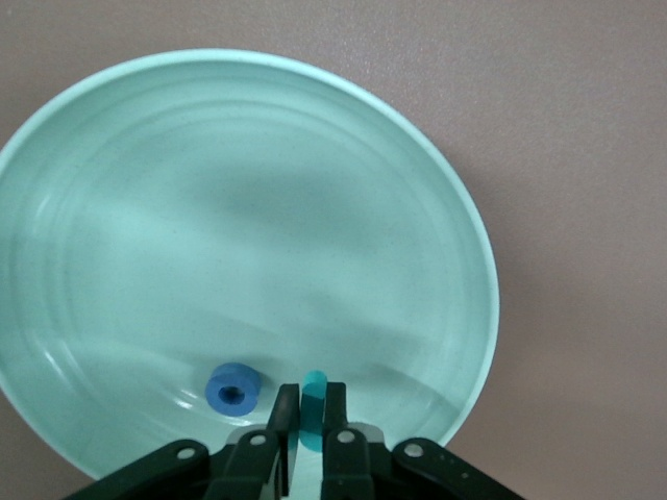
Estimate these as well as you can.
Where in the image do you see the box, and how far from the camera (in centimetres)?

I'd need a view that shows the box, and this one doesn't.

At what distance from the camera does the pale green plate located at column 208, row 208 appear? [centimetres]

The pale green plate located at column 208, row 208 is at a depth of 15.9 centimeters.

